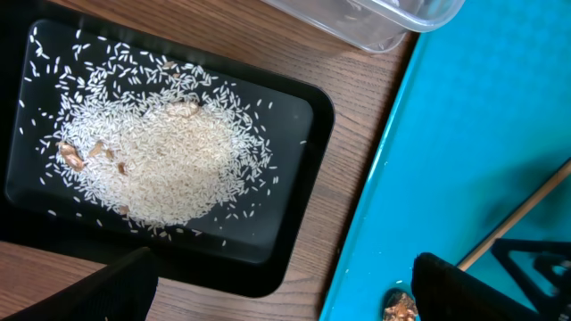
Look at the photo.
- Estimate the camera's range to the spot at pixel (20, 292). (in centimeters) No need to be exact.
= 28
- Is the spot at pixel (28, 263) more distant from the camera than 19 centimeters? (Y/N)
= Y
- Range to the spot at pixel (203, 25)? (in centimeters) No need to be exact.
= 24
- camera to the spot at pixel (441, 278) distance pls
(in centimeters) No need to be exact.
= 8
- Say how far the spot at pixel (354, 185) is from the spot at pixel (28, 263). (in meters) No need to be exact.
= 0.32
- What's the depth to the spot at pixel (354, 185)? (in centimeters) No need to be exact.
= 28
